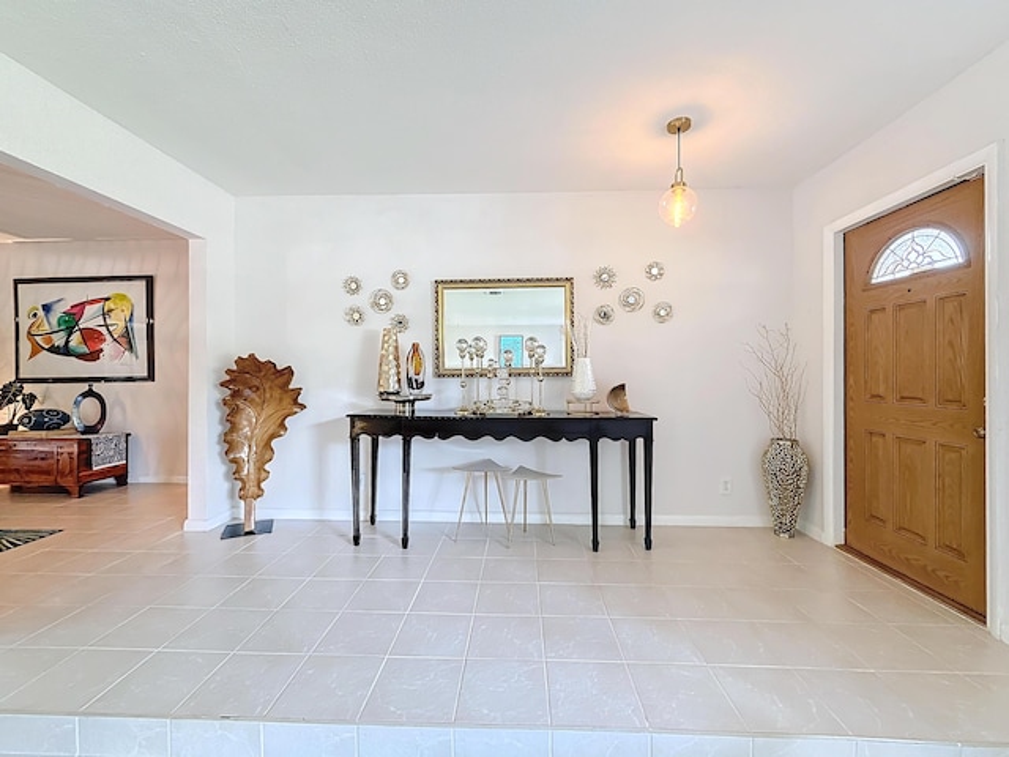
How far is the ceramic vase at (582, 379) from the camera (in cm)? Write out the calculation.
Opposite edges: (586, 357), (583, 401)
Actual size ≈ 29.1 cm
Size in pixels = √((586 − 583)² + (401 − 357)²) = 44 px
Focal length ≈ 470 px
Distance = focal length × actual size / size in pixels = 470 × 29.1 / 44 = 310.8 cm
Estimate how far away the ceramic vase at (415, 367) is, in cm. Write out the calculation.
Opposite edges: (415, 341), (415, 393)
Actual size ≈ 34.5 cm
Size in pixels = 393 − 341 = 52 px
Distance = focal length × actual size / size in pixels = 470 × 34.5 / 52 = 311.8 cm
